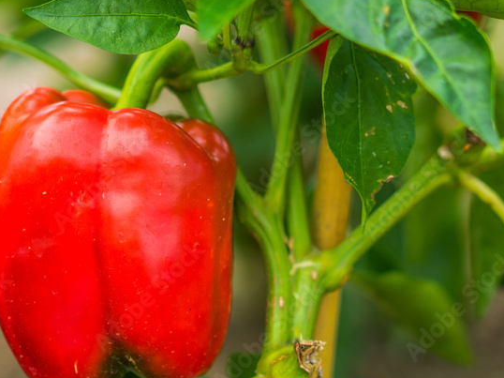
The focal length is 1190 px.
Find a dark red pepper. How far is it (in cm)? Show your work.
Position in the image: (107, 242)
Endpoints: (84, 93), (126, 369)
Span in the image = √((126 - 84)² + (369 - 93)²) = 279 px
True span ≈ 9.0 cm
Distance from the camera = focal length × true span / span in the image = 1190 × 9.0 / 279 = 38.4 cm
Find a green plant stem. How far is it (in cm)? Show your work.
Position in the image: (288, 122)
Endpoints: (274, 214), (304, 11)
Span in the image = √((304 - 274)² + (214 - 11)²) = 205 px
True span ≈ 7.2 cm
Distance from the camera = focal length × true span / span in the image = 1190 × 7.2 / 205 = 41.8 cm
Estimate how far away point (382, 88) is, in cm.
35.7
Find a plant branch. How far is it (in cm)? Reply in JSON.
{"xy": [22, 50], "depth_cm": 42.8}
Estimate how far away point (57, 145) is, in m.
0.379
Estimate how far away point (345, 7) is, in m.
0.317
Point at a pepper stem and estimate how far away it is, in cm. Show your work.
Position in the image: (154, 72)
Endpoints: (114, 108), (186, 43)
Span in the image = √((186 - 114)² + (108 - 43)²) = 97 px
True span ≈ 3.2 cm
Distance from the camera = focal length × true span / span in the image = 1190 × 3.2 / 97 = 39.3 cm
